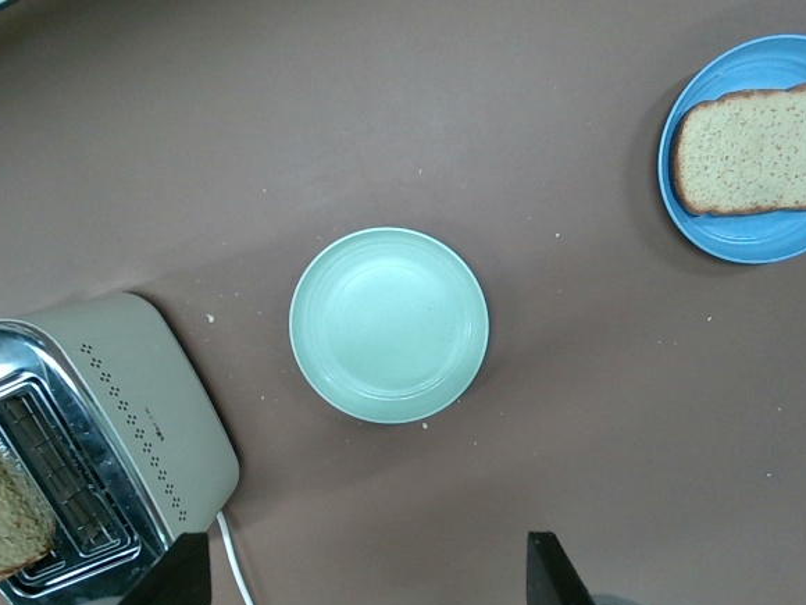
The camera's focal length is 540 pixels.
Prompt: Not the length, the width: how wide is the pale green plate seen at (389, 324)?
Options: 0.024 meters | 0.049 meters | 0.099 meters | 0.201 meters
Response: 0.201 meters

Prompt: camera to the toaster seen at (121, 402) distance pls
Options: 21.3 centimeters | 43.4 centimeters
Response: 43.4 centimeters

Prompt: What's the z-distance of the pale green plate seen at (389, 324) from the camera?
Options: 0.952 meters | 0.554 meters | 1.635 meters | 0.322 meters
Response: 0.554 meters

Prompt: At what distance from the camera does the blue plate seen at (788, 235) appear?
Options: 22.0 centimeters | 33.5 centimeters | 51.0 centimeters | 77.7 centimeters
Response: 51.0 centimeters

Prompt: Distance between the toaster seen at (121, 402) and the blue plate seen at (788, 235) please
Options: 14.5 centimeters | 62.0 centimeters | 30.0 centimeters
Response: 62.0 centimeters

